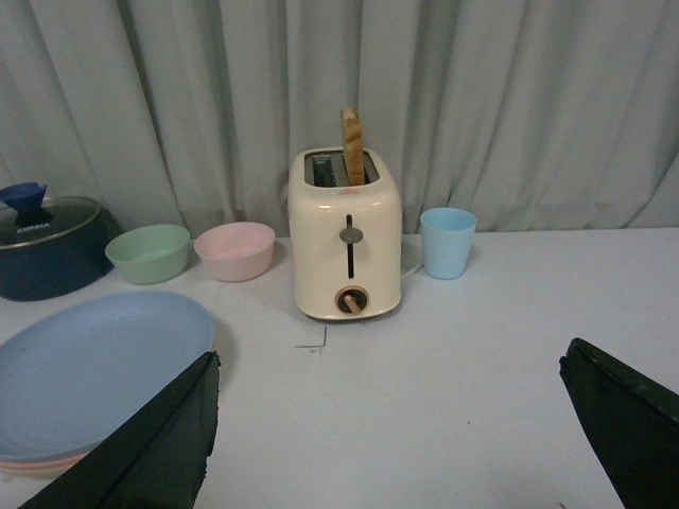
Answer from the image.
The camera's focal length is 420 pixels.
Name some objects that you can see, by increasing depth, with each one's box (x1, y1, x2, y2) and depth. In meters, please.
pink bowl: [0, 453, 86, 477]; 0.343 m
cream toaster: [288, 147, 402, 320]; 0.431 m
blue plate: [0, 292, 214, 463]; 0.450 m
bread slice: [342, 108, 365, 186]; 0.493 m
light blue cup: [420, 208, 477, 280]; 0.560 m
dark blue pot: [0, 197, 118, 301]; 0.568 m
gray curtain: [0, 0, 679, 235]; 0.604 m
green bowl: [105, 225, 191, 284]; 0.683 m
pink bowl: [194, 222, 275, 282]; 0.683 m

